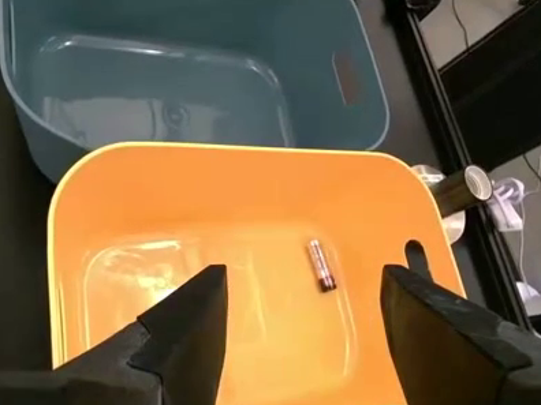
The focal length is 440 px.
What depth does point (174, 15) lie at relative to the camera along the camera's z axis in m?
0.41

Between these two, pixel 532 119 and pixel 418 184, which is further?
pixel 532 119

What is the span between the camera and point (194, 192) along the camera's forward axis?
0.33m

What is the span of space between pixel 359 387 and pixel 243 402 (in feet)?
0.33

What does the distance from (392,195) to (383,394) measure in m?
0.16

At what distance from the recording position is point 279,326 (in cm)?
37.7

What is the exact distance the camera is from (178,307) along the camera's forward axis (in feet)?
0.26

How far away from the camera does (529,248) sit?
5.916 feet

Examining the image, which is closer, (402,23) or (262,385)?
(262,385)

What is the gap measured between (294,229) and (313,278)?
49 millimetres

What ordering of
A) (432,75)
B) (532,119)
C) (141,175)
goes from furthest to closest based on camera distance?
(532,119) → (432,75) → (141,175)

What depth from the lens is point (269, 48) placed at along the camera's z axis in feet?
1.52

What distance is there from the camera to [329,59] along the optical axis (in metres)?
0.42

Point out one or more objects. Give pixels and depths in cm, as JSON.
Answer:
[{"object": "yellow bin", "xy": [275, 323], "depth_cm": 37.6}]

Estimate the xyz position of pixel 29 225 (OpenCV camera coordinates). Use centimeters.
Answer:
(-18.0, 1.7, 32.3)

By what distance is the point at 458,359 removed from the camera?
0.07 meters

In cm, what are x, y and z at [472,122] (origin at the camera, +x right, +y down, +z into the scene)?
(66.0, -26.4, 147.4)

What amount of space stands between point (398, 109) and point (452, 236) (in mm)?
174
